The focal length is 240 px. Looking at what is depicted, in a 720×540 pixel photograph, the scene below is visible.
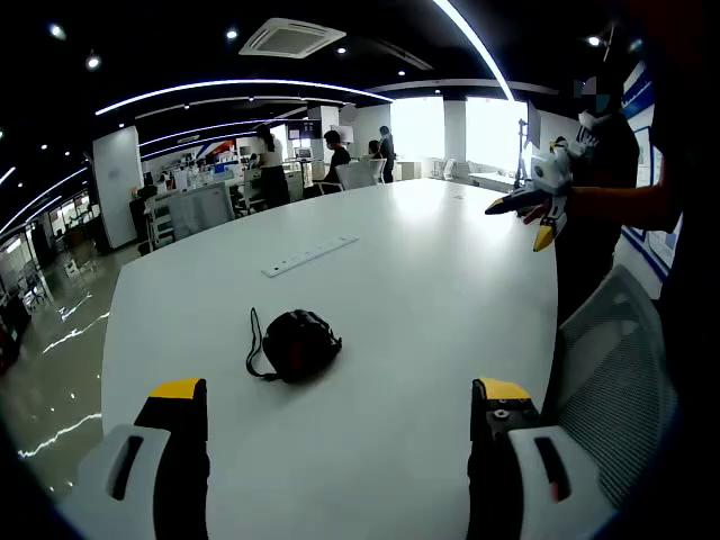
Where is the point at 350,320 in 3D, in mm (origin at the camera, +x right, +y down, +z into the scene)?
(1, 76, 392)

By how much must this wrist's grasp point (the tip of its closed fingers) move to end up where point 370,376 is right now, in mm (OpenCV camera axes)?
(24, 76, 177)

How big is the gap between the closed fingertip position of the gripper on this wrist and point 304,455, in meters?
0.166

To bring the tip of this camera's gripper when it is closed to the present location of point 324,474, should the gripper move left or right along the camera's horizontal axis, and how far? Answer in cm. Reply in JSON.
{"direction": "left", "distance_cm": 2.9}

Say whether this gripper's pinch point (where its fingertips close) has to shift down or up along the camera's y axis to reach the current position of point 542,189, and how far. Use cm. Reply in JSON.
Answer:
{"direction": "up", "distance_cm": 21.7}

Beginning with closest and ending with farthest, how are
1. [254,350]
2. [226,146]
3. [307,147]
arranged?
1. [254,350]
2. [307,147]
3. [226,146]

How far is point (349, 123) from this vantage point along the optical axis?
6.019 m

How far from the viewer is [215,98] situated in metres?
3.328

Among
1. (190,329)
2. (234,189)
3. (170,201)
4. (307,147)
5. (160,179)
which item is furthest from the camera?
(160,179)

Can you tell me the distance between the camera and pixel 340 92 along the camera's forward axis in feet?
16.440

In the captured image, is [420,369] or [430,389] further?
[420,369]

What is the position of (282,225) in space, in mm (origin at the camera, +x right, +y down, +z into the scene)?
(-249, -184, 851)

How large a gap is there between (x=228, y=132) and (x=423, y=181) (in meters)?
6.267

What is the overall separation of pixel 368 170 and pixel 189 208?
1383 millimetres

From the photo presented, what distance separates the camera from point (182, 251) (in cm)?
70.9

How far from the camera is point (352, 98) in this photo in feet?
17.814

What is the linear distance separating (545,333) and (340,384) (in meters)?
0.372

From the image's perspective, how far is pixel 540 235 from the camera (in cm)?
29.1

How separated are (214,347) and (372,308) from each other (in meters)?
0.283

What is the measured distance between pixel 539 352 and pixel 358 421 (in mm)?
308

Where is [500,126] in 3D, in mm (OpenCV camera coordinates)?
(3288, -3235, 3634)

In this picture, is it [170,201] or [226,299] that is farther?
[170,201]

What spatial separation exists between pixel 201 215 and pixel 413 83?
17.885 feet

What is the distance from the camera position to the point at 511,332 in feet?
1.090

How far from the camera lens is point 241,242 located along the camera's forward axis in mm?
728

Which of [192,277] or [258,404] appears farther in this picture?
[192,277]

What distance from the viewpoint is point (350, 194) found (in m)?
1.331
